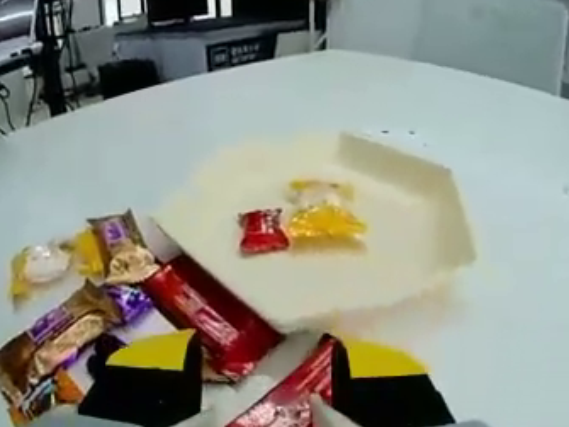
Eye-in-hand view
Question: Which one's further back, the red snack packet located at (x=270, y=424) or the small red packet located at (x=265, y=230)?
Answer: As for the red snack packet located at (x=270, y=424) and the small red packet located at (x=265, y=230), the farther away is the small red packet.

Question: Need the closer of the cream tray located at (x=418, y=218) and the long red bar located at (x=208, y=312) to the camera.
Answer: Between the cream tray located at (x=418, y=218) and the long red bar located at (x=208, y=312), the one that comes first in depth is the long red bar.

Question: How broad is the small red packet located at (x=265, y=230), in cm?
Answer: For the small red packet located at (x=265, y=230), the width is 3 centimeters.

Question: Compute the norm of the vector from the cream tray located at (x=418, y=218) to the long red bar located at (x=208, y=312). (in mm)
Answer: Going straight from the cream tray located at (x=418, y=218) to the long red bar located at (x=208, y=312) covers 168 millimeters.

